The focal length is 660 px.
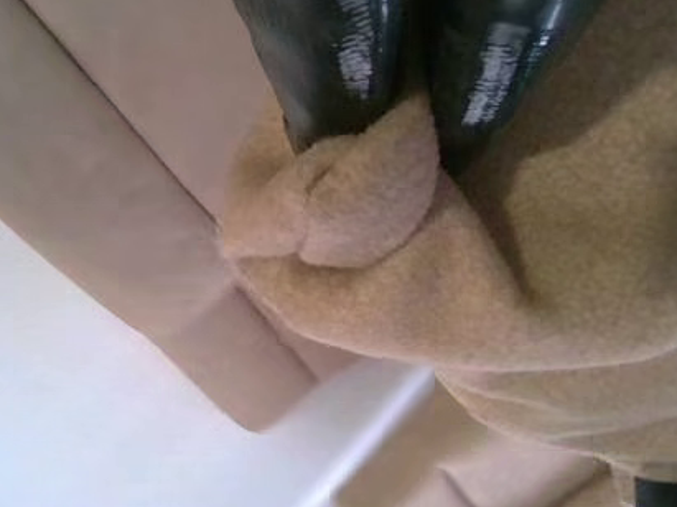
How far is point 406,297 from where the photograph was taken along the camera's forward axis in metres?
0.085

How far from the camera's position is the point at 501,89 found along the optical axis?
71mm

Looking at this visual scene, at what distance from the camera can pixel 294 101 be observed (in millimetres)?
72

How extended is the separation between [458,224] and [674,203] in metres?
0.031

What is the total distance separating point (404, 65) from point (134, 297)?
92.0 cm

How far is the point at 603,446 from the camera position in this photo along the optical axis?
16.1cm

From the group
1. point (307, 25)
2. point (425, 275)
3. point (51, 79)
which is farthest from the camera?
point (51, 79)

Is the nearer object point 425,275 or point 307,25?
point 307,25

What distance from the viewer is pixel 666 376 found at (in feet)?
0.397

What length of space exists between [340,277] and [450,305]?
15mm

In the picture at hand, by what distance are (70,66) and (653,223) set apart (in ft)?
2.791

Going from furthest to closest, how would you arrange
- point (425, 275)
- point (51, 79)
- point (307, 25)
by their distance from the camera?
point (51, 79) → point (425, 275) → point (307, 25)

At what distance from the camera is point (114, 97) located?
840mm

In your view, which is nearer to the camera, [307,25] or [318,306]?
[307,25]

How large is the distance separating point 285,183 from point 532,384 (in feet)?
0.226

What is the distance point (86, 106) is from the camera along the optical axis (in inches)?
32.81

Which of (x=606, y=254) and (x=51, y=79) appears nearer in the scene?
(x=606, y=254)

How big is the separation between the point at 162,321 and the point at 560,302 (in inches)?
36.82

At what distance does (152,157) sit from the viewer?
879 millimetres

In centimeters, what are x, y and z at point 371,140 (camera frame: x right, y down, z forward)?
(0.4, -1.2, 7.1)

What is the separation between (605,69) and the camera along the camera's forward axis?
0.288 feet

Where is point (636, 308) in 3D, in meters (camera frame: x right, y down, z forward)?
(0.041, 0.007, 0.090)

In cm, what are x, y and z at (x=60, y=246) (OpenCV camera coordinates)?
(-37.3, -1.0, 88.3)
